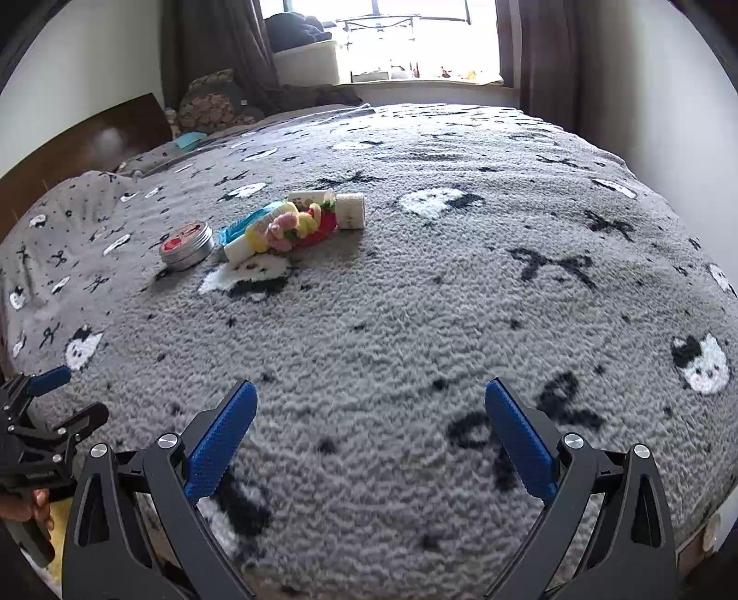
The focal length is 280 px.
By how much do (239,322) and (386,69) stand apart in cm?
184.1

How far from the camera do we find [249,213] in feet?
1.108

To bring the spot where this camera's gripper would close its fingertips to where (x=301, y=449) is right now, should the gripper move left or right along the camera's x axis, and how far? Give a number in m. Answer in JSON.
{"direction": "left", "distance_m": 0.034}

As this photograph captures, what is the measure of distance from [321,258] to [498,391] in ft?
0.604

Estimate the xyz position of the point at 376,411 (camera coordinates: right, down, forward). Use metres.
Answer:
(0.004, 0.054, 0.136)

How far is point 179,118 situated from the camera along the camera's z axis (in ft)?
3.859

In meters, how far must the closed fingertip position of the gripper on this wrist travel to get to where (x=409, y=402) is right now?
0.026

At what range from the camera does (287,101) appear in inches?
50.09

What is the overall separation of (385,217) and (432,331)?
15.2cm

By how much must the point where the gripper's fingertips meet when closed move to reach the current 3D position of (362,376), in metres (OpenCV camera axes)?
(-0.004, 0.004, 0.023)

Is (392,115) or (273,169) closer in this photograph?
(273,169)

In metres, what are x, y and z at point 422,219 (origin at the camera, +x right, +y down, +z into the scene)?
(0.053, -0.082, 0.267)

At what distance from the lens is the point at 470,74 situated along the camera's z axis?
155.3cm

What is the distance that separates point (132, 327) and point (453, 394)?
287 mm

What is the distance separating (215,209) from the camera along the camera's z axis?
383 mm

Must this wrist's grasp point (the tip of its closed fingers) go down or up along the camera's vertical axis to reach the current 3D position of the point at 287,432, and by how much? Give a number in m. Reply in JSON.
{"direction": "down", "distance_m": 0.030}

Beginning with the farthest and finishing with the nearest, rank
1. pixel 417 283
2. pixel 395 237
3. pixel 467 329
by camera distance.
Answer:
pixel 395 237, pixel 417 283, pixel 467 329

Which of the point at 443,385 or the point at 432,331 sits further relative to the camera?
the point at 432,331

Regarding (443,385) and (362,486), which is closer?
(362,486)

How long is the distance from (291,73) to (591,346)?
1.839 m

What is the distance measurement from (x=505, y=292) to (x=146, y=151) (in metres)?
1.821

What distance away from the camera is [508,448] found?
8.5 centimetres

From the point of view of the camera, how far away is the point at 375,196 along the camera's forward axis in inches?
12.38

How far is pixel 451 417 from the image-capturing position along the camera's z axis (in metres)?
0.127

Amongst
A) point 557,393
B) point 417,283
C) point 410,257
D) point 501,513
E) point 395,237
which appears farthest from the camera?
point 395,237

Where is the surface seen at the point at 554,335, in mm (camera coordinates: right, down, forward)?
(117, 20, 150)

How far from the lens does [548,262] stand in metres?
0.199
